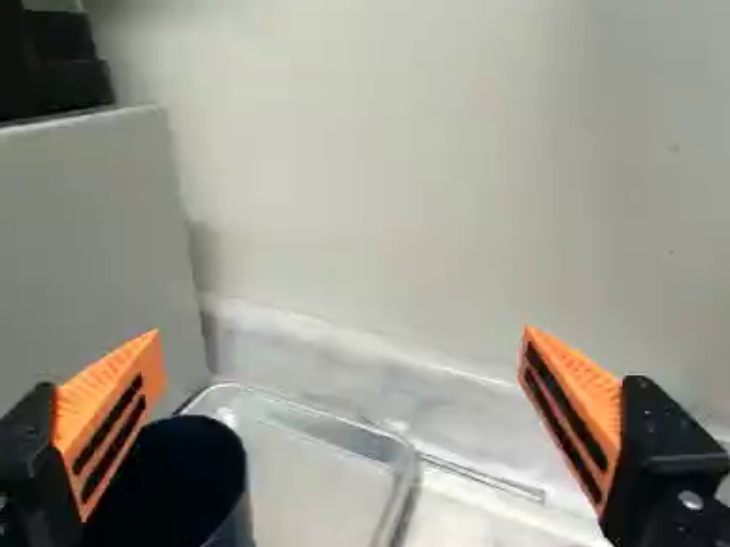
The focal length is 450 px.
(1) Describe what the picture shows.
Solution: An open gripper with orange fingers faces a pale wall, with a dark cup and a clear container below it and a grey panel on the left.
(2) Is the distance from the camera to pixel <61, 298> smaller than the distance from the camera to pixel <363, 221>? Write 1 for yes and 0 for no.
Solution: 1
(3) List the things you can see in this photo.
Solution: A dark cup, a clear container, a thin rod, a grey panel, a pale wall and two orange gripper fingers are in view.
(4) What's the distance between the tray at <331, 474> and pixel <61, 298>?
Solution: Around 27.4 cm
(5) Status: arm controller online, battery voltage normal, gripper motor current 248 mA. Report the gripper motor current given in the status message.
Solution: The gripper motor current is 248 mA.
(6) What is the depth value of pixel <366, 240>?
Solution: Around 42.4 cm
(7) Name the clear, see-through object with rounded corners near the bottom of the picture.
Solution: A clear tray or container
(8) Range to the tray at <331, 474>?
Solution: Around 42.8 cm
